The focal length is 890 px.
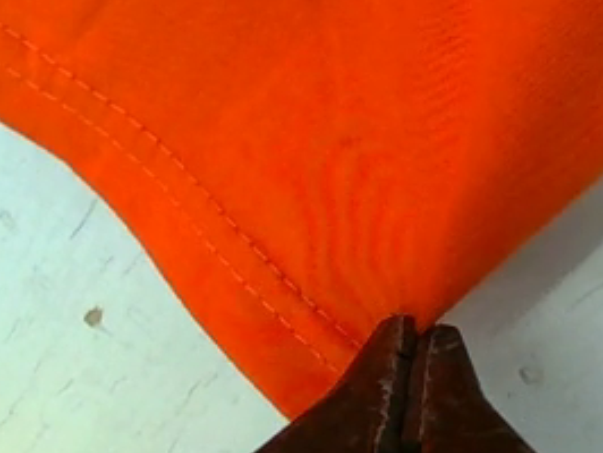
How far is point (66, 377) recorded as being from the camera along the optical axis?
0.23 meters

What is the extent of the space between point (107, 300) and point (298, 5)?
0.09 metres

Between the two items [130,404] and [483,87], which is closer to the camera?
[483,87]

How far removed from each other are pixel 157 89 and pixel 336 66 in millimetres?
38

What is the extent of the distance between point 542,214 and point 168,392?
11.2cm

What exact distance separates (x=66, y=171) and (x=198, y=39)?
0.171ft

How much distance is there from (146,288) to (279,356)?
42mm

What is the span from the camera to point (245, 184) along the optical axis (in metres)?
0.17

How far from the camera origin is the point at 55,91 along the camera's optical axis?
180mm

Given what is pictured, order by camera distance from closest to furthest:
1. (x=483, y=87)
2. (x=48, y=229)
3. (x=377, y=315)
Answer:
(x=483, y=87) < (x=377, y=315) < (x=48, y=229)

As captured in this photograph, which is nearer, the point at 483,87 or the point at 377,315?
the point at 483,87

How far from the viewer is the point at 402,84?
146 mm

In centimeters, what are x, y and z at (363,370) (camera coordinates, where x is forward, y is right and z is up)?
(12.0, 0.9, -1.9)

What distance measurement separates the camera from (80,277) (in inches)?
8.41

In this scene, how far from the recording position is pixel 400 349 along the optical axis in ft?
0.42

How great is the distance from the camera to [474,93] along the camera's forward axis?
0.14 meters

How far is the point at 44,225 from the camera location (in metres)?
0.21

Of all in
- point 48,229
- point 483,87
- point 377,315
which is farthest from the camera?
point 48,229

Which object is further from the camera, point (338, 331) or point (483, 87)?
point (338, 331)

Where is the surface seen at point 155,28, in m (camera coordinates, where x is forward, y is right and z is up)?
(0.167, -0.025, 0.035)

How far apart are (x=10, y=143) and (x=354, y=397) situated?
12.5cm

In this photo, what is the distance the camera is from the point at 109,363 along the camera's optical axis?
222mm

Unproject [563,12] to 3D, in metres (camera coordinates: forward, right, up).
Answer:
(0.124, 0.038, 0.031)
